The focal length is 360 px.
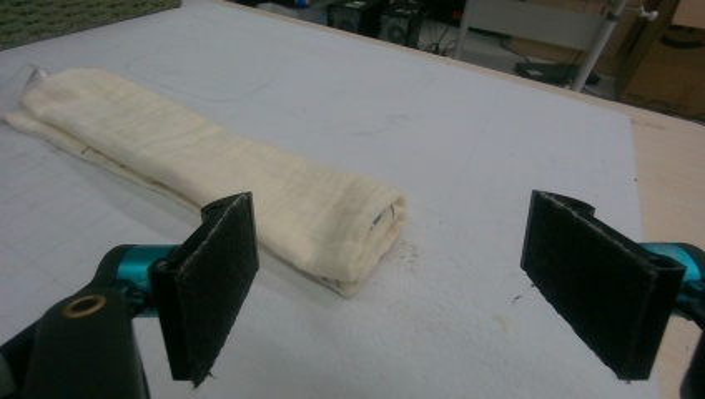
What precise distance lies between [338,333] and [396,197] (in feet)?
0.249

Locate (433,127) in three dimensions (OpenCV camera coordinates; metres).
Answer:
(0.071, -0.063, 0.317)

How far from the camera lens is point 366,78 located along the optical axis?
380mm

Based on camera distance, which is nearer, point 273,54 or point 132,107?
point 132,107

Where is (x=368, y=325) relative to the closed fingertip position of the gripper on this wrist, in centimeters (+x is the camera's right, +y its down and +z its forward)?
(-0.1, 5.5, 6.3)

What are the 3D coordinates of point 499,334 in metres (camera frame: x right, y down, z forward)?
(0.072, 0.067, 0.176)

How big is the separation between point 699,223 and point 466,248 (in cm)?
18.0

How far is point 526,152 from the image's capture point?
300mm

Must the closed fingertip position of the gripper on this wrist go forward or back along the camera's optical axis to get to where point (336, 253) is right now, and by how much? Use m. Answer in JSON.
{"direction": "forward", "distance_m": 0.061}

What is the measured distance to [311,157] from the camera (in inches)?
10.69

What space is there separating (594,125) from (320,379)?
1.129ft

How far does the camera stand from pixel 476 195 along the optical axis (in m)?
0.253

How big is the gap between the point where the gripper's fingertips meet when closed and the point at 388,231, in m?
0.089

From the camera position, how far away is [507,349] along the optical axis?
0.171 m

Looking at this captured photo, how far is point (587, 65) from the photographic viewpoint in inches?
63.81

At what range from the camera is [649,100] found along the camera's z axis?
1857 millimetres

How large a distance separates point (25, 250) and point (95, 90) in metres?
0.152

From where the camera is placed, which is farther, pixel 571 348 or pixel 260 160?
pixel 260 160

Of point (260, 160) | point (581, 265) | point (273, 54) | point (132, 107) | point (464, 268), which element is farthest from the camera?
point (273, 54)

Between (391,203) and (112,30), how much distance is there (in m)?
0.443

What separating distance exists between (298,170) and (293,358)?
113 mm

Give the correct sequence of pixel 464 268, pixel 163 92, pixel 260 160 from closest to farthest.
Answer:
pixel 464 268 → pixel 260 160 → pixel 163 92

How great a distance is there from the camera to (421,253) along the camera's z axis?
21.1 cm

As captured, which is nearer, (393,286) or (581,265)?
(581,265)

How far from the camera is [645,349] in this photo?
0.217ft

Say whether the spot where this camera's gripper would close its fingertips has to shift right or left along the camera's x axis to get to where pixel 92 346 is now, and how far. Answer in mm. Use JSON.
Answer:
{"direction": "left", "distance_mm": 45}

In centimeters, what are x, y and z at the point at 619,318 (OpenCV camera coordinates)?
(5.1, 2.3, 6.9)
